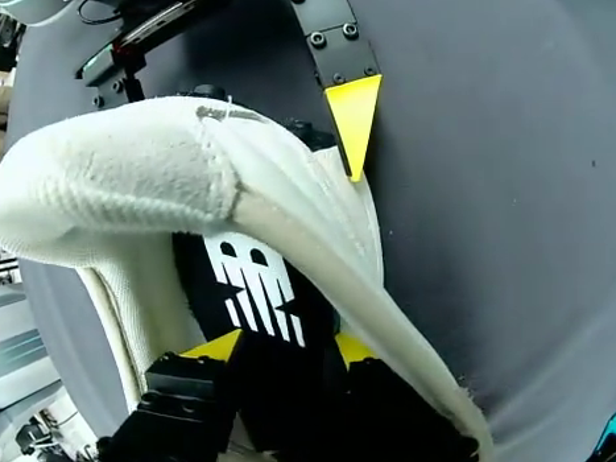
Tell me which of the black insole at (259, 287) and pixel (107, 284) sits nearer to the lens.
Pixel (107, 284)
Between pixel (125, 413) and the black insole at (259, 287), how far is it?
About 26.0 centimetres
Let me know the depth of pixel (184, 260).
About 9.9 centimetres
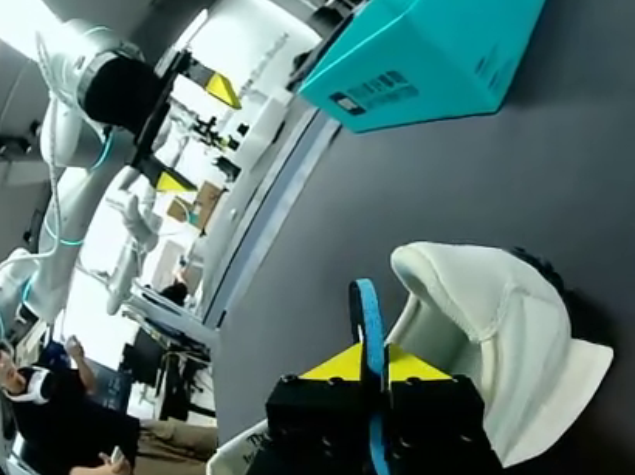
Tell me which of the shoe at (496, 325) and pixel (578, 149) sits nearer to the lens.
The shoe at (496, 325)
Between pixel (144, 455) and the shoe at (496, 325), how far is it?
About 144.8 centimetres
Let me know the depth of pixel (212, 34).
About 387.0 centimetres
